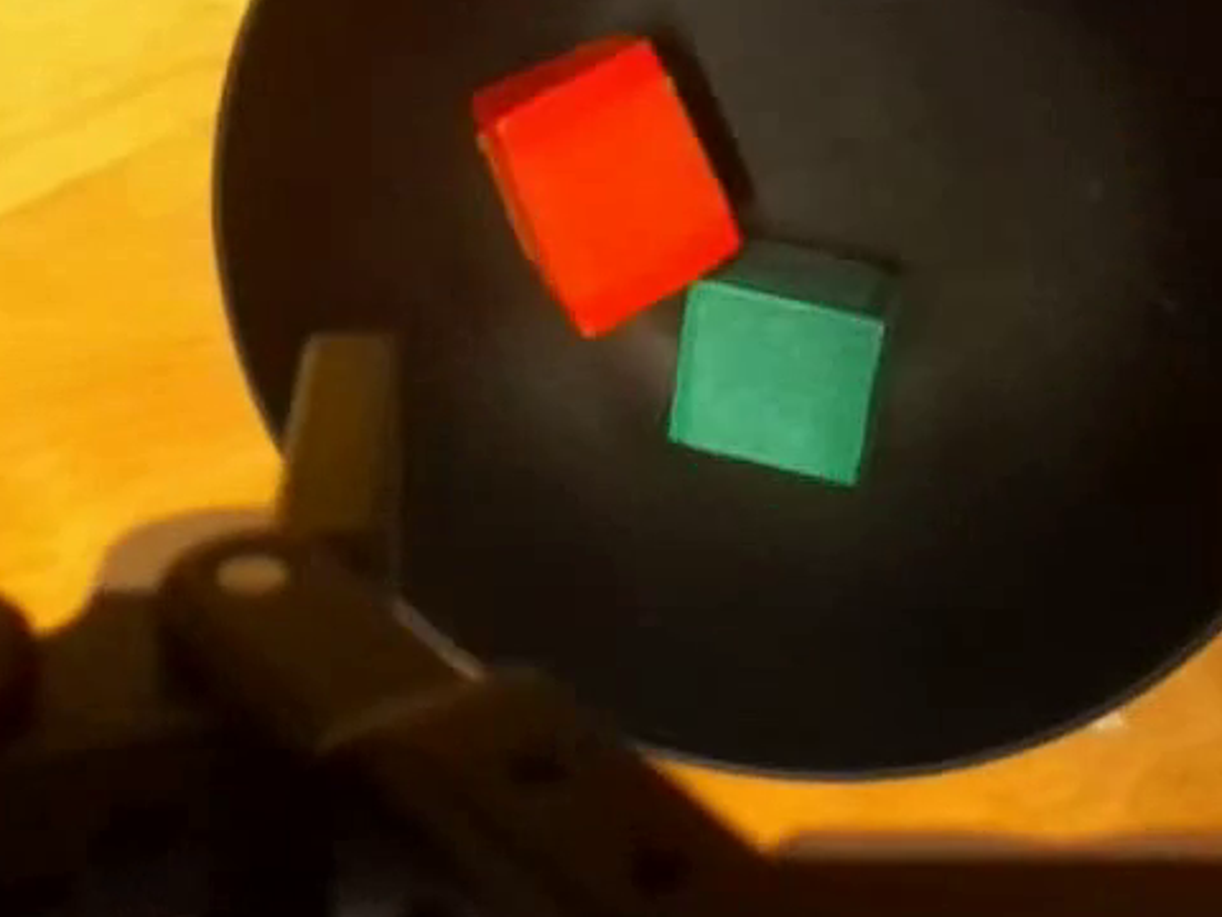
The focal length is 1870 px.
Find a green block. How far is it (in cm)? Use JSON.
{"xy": [782, 340], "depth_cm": 32.7}
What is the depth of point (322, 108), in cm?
31.3
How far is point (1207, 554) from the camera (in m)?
0.282
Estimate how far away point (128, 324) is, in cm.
40.1
